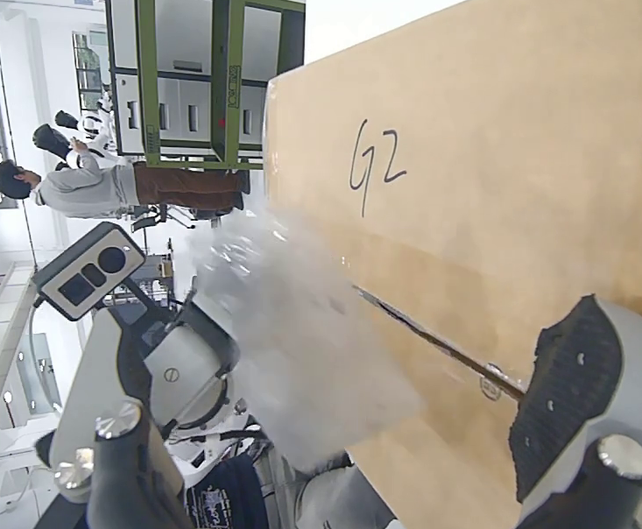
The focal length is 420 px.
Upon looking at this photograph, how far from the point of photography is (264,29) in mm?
1706

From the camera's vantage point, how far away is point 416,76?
0.517 feet

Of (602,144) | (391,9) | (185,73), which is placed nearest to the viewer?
(602,144)

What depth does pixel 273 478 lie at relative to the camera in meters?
1.081

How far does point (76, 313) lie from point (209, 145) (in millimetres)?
1835

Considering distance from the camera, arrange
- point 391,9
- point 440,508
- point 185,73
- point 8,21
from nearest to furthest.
point 440,508
point 391,9
point 185,73
point 8,21

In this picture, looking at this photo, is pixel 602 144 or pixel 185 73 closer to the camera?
pixel 602 144

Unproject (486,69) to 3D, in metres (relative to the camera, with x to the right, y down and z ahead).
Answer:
(0.050, -0.060, 0.126)

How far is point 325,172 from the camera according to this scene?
243mm

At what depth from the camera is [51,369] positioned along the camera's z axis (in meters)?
5.851

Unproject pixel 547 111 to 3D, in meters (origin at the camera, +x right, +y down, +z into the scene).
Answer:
(0.060, -0.041, 0.107)

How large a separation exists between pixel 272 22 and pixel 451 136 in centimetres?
181.9

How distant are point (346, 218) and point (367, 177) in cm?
3.0

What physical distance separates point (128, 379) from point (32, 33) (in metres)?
7.324

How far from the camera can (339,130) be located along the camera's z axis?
0.221 meters

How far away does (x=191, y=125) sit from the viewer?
1.923m

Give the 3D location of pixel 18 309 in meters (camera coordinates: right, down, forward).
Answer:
(-4.222, 0.624, 5.922)

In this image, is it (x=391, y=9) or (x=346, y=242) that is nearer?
(x=346, y=242)

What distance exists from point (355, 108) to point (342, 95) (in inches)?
0.61

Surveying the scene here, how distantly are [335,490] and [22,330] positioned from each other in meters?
6.462

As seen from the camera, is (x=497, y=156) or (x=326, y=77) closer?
(x=497, y=156)

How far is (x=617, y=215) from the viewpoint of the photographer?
9.2 cm

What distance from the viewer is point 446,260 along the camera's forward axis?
15.1 cm
